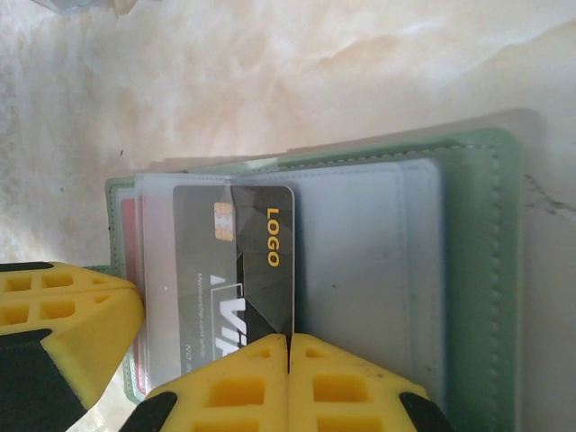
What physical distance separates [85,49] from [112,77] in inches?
1.25

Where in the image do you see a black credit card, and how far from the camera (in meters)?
(262,261), 0.095 meters

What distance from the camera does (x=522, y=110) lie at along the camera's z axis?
65 millimetres

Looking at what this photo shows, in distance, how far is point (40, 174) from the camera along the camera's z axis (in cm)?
23.0

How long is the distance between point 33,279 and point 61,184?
0.098 meters

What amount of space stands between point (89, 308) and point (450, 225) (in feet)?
0.382

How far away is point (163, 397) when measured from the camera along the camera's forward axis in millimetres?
62

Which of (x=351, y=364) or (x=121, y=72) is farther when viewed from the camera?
(x=121, y=72)

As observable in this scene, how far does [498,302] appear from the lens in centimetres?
6.7

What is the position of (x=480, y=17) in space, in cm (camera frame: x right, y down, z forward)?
(3.7, -3.9, 6.8)

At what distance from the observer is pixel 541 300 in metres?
0.065

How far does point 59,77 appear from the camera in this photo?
19.8cm

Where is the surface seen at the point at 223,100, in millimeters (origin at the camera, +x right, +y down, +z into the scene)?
(-21, -39, 115)

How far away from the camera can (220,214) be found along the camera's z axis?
0.346 ft

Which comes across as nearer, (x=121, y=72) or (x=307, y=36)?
(x=307, y=36)

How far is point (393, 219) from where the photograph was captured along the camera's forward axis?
0.232 feet

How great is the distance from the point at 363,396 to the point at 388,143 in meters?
0.054

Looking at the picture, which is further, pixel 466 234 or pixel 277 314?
pixel 277 314
